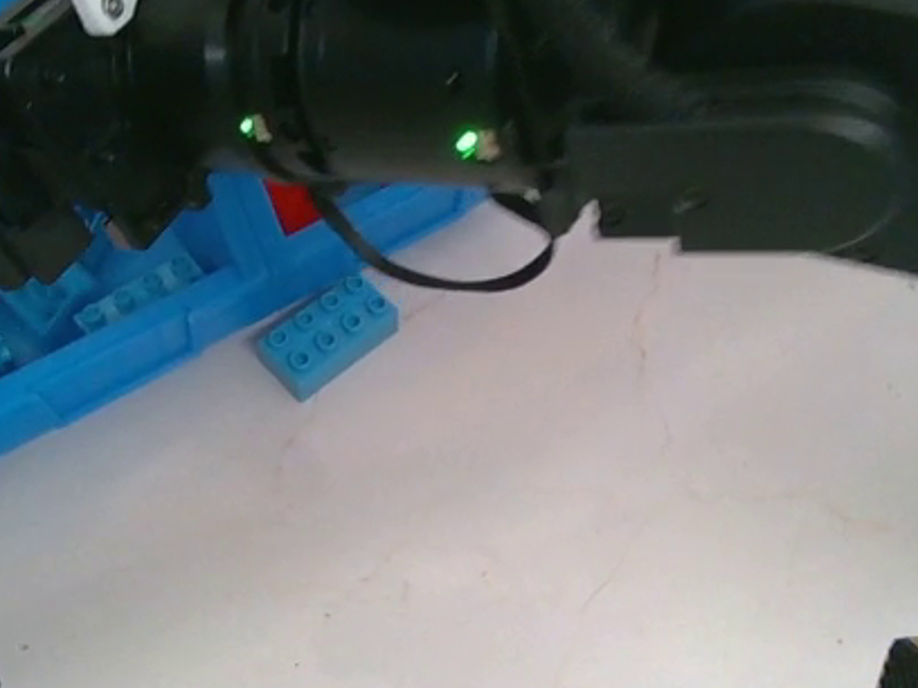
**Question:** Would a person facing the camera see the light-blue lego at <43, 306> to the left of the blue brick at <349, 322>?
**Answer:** No

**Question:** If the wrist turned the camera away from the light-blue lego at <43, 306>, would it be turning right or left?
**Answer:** Right

